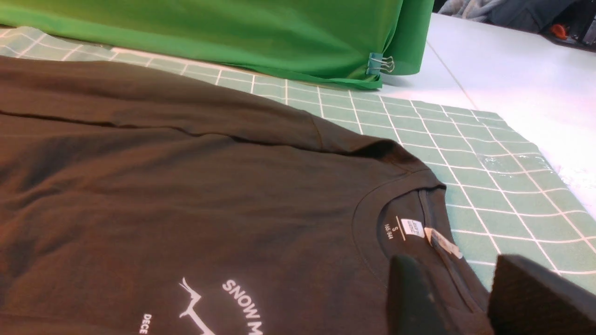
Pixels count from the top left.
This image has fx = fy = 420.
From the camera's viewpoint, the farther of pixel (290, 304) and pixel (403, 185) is pixel (403, 185).
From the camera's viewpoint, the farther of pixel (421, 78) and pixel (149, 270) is pixel (421, 78).
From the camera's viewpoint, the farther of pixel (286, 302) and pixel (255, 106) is pixel (255, 106).
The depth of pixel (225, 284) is 27 cm.
